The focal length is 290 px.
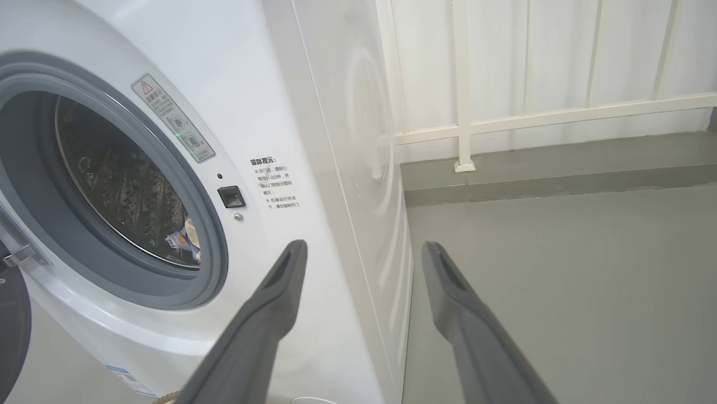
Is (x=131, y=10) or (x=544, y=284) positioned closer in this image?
(x=131, y=10)

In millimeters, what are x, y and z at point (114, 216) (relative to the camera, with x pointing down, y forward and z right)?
(23, 453, -398)

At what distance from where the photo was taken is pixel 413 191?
91.9 centimetres

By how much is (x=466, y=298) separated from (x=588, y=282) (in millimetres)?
707

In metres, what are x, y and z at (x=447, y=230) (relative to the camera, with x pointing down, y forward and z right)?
(0.083, 0.833, 0.254)

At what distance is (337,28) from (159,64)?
16.9 centimetres

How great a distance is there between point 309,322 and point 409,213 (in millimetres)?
678

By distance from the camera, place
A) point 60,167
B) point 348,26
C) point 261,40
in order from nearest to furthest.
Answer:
point 261,40, point 348,26, point 60,167

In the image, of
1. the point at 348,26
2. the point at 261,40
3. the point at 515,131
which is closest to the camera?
the point at 261,40

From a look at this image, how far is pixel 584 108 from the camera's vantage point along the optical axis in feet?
2.677

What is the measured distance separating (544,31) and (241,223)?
3.041 ft

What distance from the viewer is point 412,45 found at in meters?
0.844

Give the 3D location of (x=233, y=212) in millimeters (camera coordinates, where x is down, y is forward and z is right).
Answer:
(10, 276, -121)

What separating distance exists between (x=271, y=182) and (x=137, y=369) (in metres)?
0.529

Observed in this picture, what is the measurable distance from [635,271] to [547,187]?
32.2 cm

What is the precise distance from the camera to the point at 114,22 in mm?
188

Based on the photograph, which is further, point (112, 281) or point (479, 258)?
point (479, 258)

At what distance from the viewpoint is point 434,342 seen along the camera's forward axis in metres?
0.553

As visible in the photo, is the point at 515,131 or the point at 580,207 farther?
the point at 515,131

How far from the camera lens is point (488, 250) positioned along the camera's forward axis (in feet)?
2.430

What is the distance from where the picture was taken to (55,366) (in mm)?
708

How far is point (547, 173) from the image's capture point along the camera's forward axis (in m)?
0.854

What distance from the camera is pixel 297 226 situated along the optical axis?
0.244 meters
